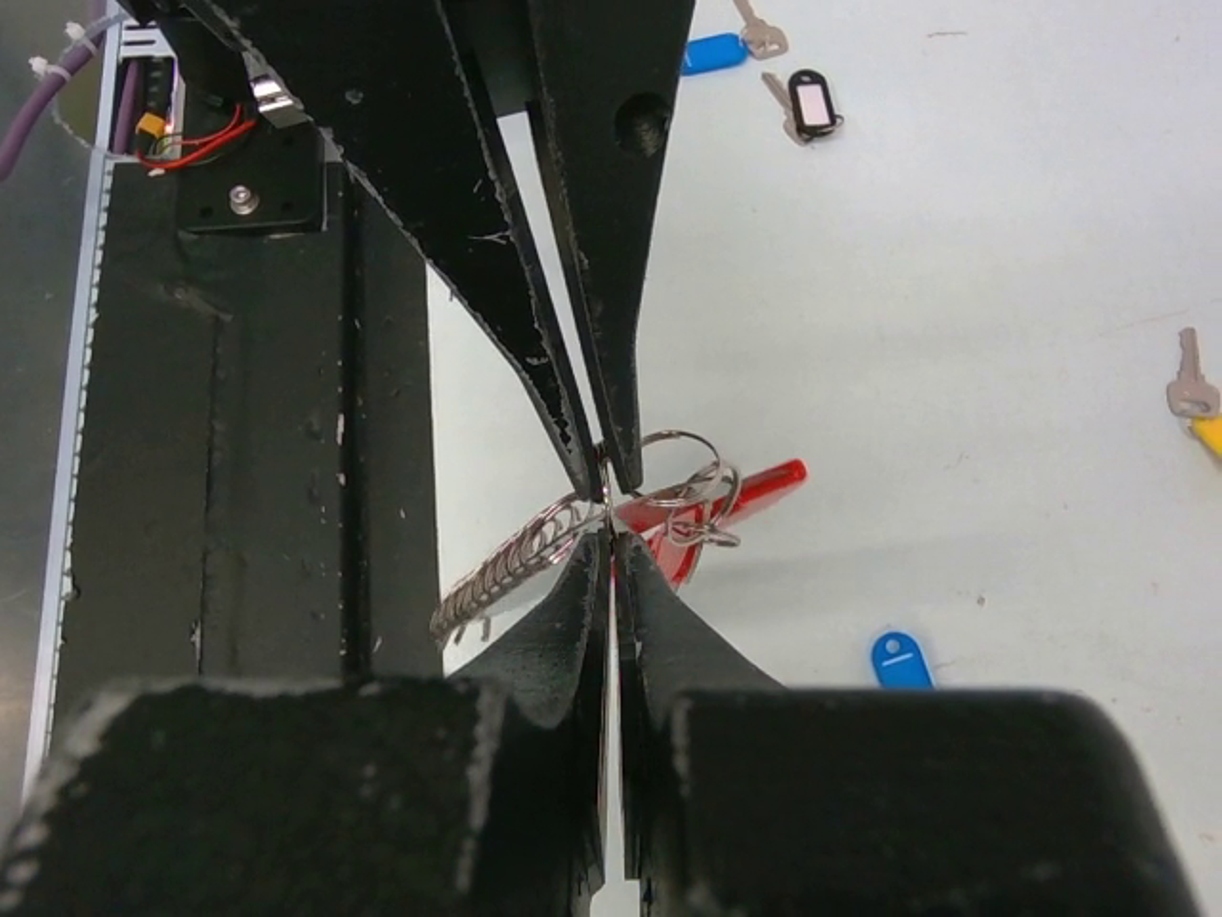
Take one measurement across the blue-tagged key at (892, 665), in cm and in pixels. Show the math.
True size ≈ 2.1 cm
Edge pixels: (877, 672), (921, 655)
Apparent size = sqrt((921 - 877)^2 + (672 - 655)^2) = 47 px
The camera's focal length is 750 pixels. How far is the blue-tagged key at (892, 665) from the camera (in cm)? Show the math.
Depth = focal length * true size / apparent size = 750 * 2.1 / 47 = 33.5 cm
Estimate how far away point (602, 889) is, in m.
0.09
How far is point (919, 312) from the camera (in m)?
0.39
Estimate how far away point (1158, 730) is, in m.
0.33
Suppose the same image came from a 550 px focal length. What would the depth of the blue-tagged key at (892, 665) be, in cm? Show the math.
Depth = focal length * true size / apparent size = 550 * 2.1 / 47 = 24.6 cm
